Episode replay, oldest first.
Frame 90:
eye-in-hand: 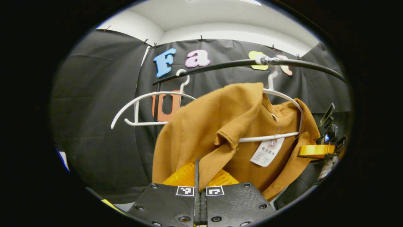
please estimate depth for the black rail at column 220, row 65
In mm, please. Its depth is about 207 millimeters.
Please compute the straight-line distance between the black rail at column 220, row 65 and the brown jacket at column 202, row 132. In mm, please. Looks like 183 millimeters.
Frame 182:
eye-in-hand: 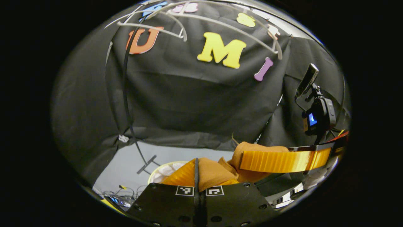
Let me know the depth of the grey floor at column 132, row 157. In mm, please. Close to 870 millimeters.
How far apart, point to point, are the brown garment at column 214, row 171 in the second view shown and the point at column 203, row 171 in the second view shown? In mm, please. About 12 millimeters.
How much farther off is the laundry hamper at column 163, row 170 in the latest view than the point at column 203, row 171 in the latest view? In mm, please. Roughly 408 millimeters.
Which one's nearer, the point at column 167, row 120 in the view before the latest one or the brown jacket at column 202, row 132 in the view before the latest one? the brown jacket at column 202, row 132 in the view before the latest one
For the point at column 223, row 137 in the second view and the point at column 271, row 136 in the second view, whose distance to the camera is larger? The more distant is the point at column 223, row 137 in the second view.
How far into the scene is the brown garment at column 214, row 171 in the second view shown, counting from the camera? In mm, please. The camera is 94 millimeters from the brown garment at column 214, row 171 in the second view shown.
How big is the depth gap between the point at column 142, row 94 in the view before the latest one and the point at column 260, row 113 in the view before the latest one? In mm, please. Looks like 628 millimeters.
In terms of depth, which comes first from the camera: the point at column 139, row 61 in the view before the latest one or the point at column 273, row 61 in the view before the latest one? The point at column 273, row 61 in the view before the latest one, it seems.
